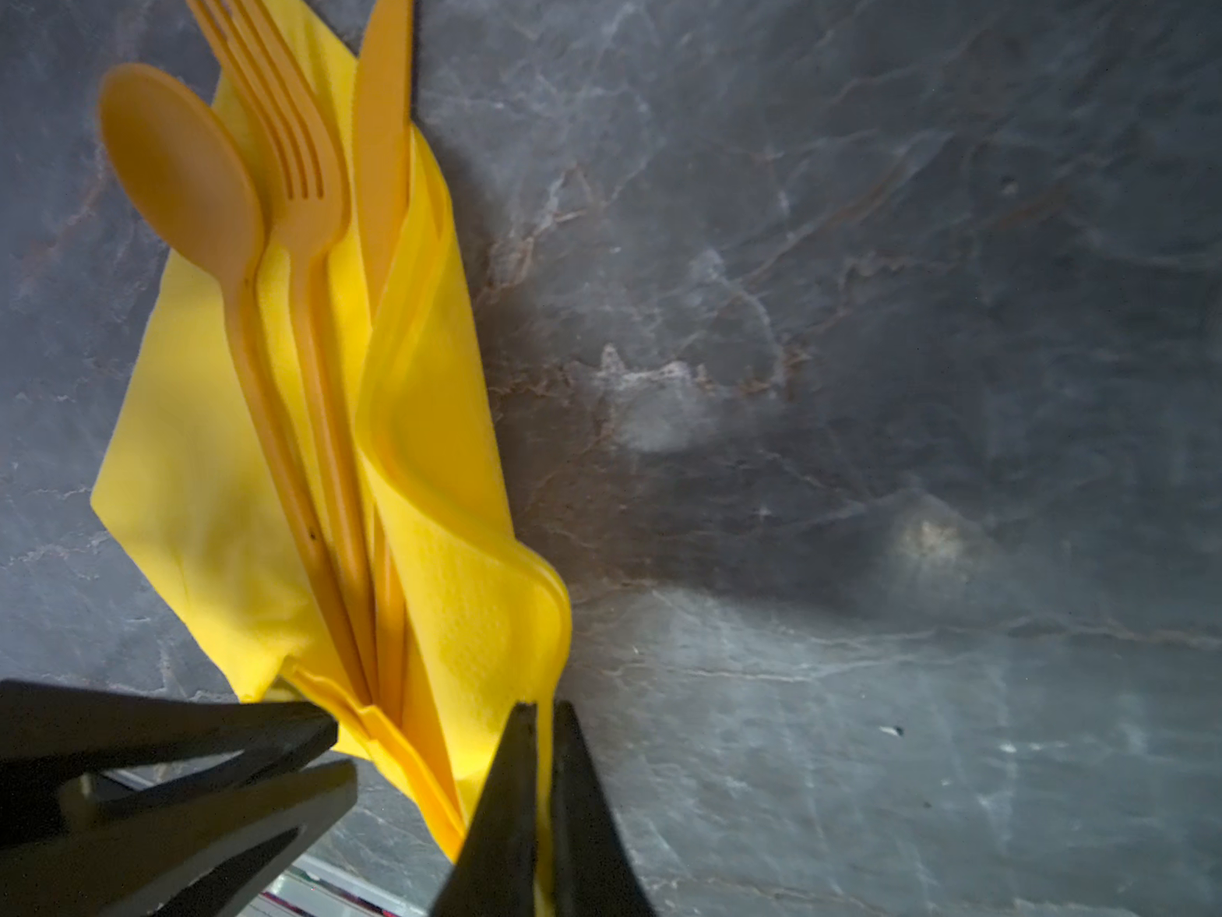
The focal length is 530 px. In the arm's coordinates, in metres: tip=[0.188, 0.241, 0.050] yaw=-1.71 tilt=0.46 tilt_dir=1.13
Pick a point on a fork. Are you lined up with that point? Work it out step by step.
Fork: at (286, 144)
Where the gripper would land: (603, 604)
Error right in the image ≈ -0.077 m
Error up in the image ≈ 0.097 m
Image right, in the arm's axes = (cos(yaw), sin(yaw)) = (cos(-1.71), sin(-1.71)) = (-0.139, -0.990)
Image up, in the arm's axes = (-sin(yaw), cos(yaw)) = (0.990, -0.139)
Move = error right · image right + error up · image up = -0.077 · (-0.139, -0.990) + 0.097 · (0.990, -0.139) = (0.107, 0.063) m
Target = tip + move = (0.188, 0.241) + (0.107, 0.063) = (0.295, 0.304) m
Length of the move = √(0.107² + 0.063²) = 0.124 m
Lined up (within 0.02 m)? 0.124 ≥ 0.02, so no
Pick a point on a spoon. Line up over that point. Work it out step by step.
Spoon: at (181, 175)
Where the gripper would land: (603, 604)
Error right in the image ≈ -0.108 m
Error up in the image ≈ 0.092 m
Image right, in the arm's axes = (cos(yaw), sin(yaw)) = (cos(-1.71), sin(-1.71)) = (-0.139, -0.990)
Image up, in the arm's axes = (-sin(yaw), cos(yaw)) = (0.990, -0.139)
Move = error right · image right + error up · image up = -0.108 · (-0.139, -0.990) + 0.092 · (0.990, -0.139) = (0.106, 0.094) m
Target = tip + move = (0.188, 0.241) + (0.106, 0.094) = (0.294, 0.335) m
Length of the move = √(0.106² + 0.094²) = 0.142 m
Already lined up (within 0.02 m)? 0.142 ≥ 0.02, so no
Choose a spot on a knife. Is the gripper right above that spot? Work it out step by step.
Knife: at (383, 128)
Where the gripper would land: (603, 604)
Error right in the image ≈ -0.050 m
Error up in the image ≈ 0.099 m
Image right, in the arm's axes = (cos(yaw), sin(yaw)) = (cos(-1.71), sin(-1.71)) = (-0.139, -0.990)
Image up, in the arm's axes = (-sin(yaw), cos(yaw)) = (0.990, -0.139)
Move = error right · image right + error up · image up = -0.050 · (-0.139, -0.990) + 0.099 · (0.990, -0.139) = (0.105, 0.036) m
Target = tip + move = (0.188, 0.241) + (0.105, 0.036) = (0.293, 0.277) m
Length of the move = √(0.105² + 0.036²) = 0.111 m
Lined up (within 0.02 m)? 0.111 ≥ 0.02, so no
